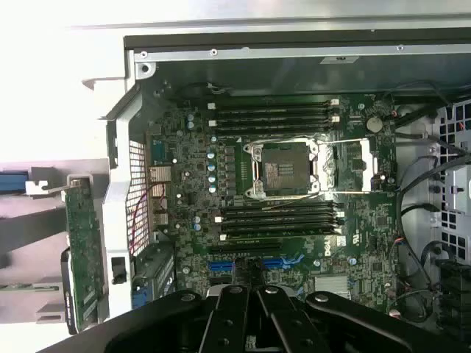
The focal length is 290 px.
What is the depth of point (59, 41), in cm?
36.5
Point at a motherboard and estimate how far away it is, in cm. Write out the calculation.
Position in the image: (282, 182)
Opposite edges: (150, 195), (394, 203)
Size in the image = sqrt((394 - 150)**2 + (203 - 195)**2) = 244 px
Real size ~ 30.3 cm
Distance = focal length * real size / size in the image = 290 * 30.3 / 244 = 36.0 cm
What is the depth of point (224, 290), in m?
0.11
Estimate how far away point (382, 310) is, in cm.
37.2
